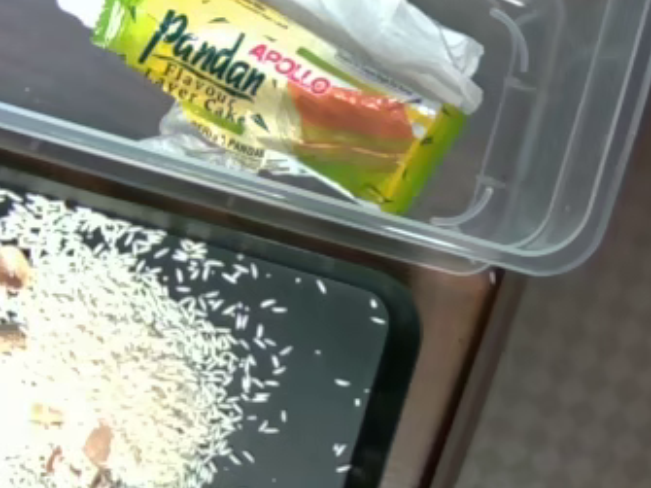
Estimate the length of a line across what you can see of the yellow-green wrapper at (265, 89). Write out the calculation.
Actual size ≈ 13.3 cm
Edge pixels: (105, 1), (427, 179)
Size in pixels = √((427 − 105)² + (179 − 1)²) = 368 px
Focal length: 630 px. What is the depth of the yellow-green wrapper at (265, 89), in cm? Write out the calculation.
Distance = focal length × actual size / size in pixels = 630 × 13.3 / 368 = 22.8 cm
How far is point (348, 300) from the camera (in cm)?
28.7
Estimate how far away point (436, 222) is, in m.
0.28
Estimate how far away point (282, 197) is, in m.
0.24
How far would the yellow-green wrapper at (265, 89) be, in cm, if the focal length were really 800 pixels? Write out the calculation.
Distance = focal length × actual size / size in pixels = 800 × 13.3 / 368 = 28.9 cm
